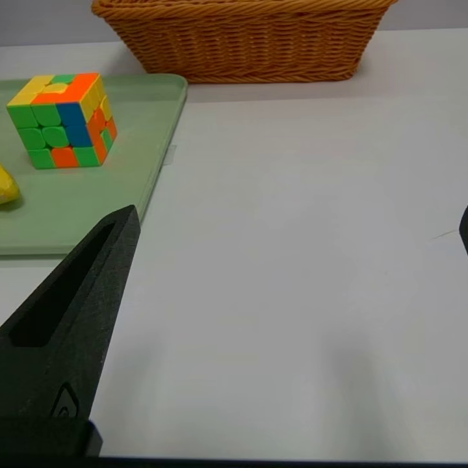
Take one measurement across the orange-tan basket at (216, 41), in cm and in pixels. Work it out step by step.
True size ≈ 24.1 cm
Opposite edges: (124, 41), (368, 41)
Apparent size = 368 − 124 = 244 px
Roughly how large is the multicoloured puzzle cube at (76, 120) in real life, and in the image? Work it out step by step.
True size ≈ 7.4 cm
Opposite edges: (14, 124), (112, 118)
Apparent size = √((112 − 14)² + (124 − 118)²) = 98 px
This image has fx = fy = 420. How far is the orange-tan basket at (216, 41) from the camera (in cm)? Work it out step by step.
Depth = focal length × true size ÷ apparent size = 420 × 24.1 ÷ 244 = 41.5 cm
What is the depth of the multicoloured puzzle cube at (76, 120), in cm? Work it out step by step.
Depth = focal length × true size ÷ apparent size = 420 × 7.4 ÷ 98 = 31.7 cm
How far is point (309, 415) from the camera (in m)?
0.18
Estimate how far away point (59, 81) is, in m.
0.33
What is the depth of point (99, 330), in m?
0.09
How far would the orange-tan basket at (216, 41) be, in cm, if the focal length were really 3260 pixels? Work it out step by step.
Depth = focal length × true size ÷ apparent size = 3260 × 24.1 ÷ 244 = 322.0 cm
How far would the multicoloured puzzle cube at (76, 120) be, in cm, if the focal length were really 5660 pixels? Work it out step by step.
Depth = focal length × true size ÷ apparent size = 5660 × 7.4 ÷ 98 = 427.4 cm
